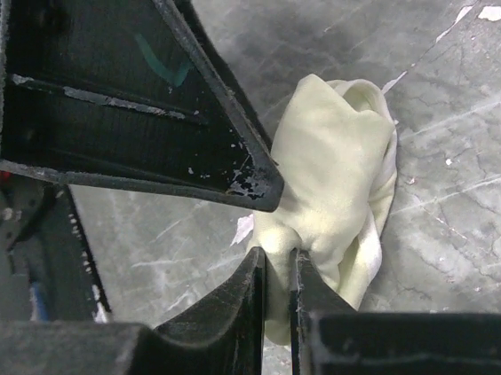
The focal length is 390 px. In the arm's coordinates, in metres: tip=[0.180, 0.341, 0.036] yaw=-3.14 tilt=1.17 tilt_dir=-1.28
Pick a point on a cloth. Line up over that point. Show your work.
Cloth: pixel (334, 141)
Where the gripper would land: (283, 259)
Gap right in the image ≈ 0.024 m
Gap up in the image ≈ 0.042 m
Image right, in the arm's axes = (cos(yaw), sin(yaw)) = (cos(-3.14), sin(-3.14)) = (-1.000, -0.002)
Image up, in the arm's axes = (-sin(yaw), cos(yaw)) = (0.002, -1.000)
Move = gap right × image right + gap up × image up = 0.024 × (-1.000, -0.002) + 0.042 × (0.002, -1.000) = (-0.024, -0.042) m
Target = tip + move = (0.180, 0.341) + (-0.024, -0.042) = (0.156, 0.299) m
Length of the move = √((-0.024)² + (-0.042)²) = 0.048 m
Lined up before moving (within 0.02 m)? 0.048 ≥ 0.02, so no
